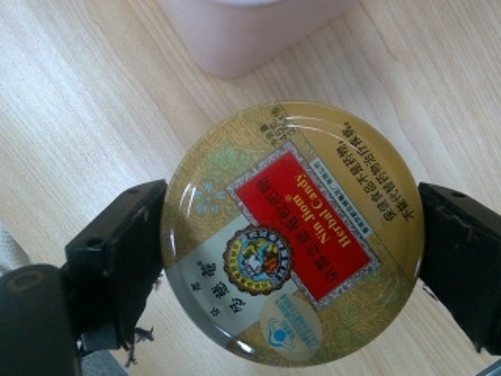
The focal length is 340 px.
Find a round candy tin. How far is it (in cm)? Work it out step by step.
Location: (293, 223)
Endpoints: (162, 234), (421, 234)
Apparent span = 421 − 162 = 259 px
Actual span ≈ 6.5 cm
Distance = focal length × actual span ÷ apparent span = 340 × 6.5 ÷ 259 = 8.5 cm
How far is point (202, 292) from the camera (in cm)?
8.4
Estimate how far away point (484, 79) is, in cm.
22.0
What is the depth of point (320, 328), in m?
0.083
